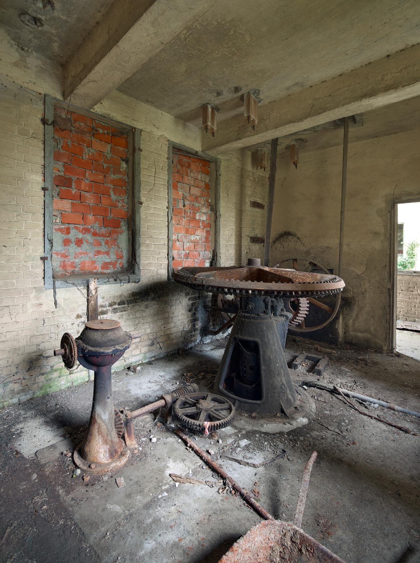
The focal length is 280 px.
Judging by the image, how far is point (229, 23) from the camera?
230cm

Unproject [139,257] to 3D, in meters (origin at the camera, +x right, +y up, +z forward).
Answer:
(-0.87, 0.30, 3.50)

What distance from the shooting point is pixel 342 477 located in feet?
6.04

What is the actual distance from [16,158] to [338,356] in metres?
4.41

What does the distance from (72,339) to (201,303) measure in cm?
270

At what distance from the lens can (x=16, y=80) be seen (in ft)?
8.20

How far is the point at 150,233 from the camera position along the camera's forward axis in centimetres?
361

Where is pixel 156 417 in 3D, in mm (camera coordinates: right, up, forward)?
(-458, -1163, 2428)

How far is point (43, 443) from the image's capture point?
6.89 feet

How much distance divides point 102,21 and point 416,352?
214 inches

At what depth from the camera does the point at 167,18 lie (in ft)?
6.10

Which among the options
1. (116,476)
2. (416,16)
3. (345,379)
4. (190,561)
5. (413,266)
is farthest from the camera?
(413,266)

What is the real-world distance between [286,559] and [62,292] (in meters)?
2.66

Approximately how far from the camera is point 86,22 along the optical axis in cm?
228

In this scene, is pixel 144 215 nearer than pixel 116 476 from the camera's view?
No

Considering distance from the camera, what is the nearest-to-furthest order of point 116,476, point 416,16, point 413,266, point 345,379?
point 116,476, point 416,16, point 345,379, point 413,266

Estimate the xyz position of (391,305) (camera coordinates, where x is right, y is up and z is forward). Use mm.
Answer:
(2707, -362, 4246)

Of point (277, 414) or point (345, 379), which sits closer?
point (277, 414)

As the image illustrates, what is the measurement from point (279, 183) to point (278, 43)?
2.97 m

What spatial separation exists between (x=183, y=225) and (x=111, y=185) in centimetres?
118

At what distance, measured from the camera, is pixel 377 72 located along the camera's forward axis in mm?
2742

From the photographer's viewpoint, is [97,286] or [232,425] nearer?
[232,425]

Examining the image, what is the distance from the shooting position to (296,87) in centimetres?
322
